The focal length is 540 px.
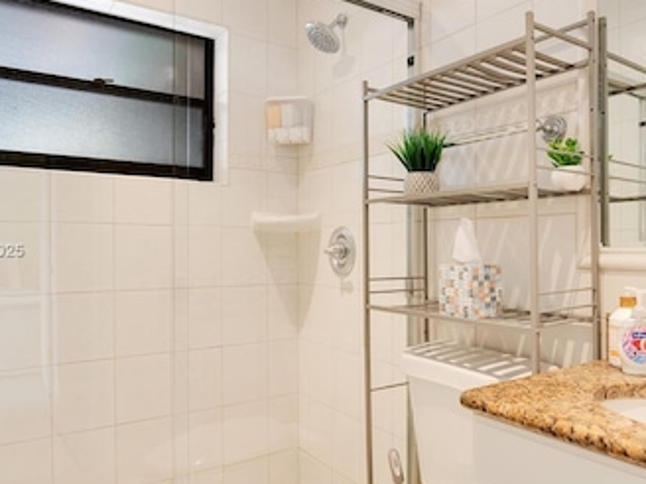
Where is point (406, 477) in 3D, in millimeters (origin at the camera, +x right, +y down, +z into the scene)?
(289, 791, 1782)

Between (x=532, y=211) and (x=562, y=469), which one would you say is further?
(x=532, y=211)

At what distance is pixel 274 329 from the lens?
7.11 feet

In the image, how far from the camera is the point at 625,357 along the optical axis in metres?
0.99

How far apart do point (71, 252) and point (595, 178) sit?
1661 millimetres

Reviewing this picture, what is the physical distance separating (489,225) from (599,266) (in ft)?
1.24

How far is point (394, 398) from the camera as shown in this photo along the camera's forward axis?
186 centimetres

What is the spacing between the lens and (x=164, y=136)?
2.07 m

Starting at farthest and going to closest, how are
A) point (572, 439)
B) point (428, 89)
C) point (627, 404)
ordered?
point (428, 89)
point (627, 404)
point (572, 439)

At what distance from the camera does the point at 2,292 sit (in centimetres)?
185

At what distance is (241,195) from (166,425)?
872 millimetres

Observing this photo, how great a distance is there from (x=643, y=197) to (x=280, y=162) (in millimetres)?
1304

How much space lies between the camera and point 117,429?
201 centimetres

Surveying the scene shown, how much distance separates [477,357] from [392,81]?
0.99 metres

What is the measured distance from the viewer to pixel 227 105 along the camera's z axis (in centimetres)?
202

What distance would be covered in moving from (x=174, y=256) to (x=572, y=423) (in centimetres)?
159

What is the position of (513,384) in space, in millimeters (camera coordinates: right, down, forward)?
(356, 266, 960)

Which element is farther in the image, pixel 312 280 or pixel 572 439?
pixel 312 280

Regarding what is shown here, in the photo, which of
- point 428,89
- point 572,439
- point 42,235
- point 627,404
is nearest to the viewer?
point 572,439

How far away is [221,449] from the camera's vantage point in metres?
2.09

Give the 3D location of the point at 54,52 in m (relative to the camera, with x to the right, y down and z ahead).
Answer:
(-0.86, -0.62, 1.95)

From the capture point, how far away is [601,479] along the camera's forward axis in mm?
699

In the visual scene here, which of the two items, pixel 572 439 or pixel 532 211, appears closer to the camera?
pixel 572 439
